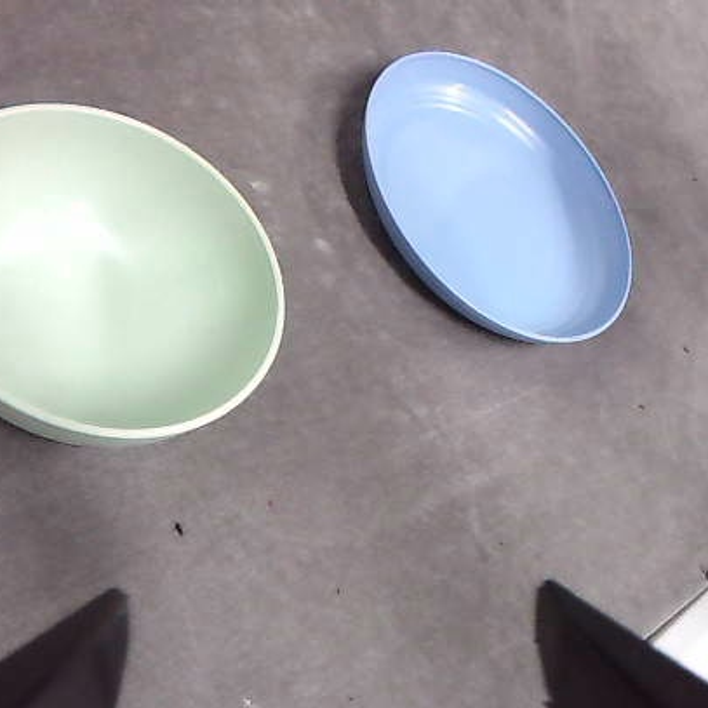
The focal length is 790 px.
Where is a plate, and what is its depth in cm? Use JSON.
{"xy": [496, 193], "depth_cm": 50.0}
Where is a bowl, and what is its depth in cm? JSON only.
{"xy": [87, 268], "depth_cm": 33.3}
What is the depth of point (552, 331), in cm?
46.9
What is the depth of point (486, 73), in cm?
50.6
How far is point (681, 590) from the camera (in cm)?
45.0
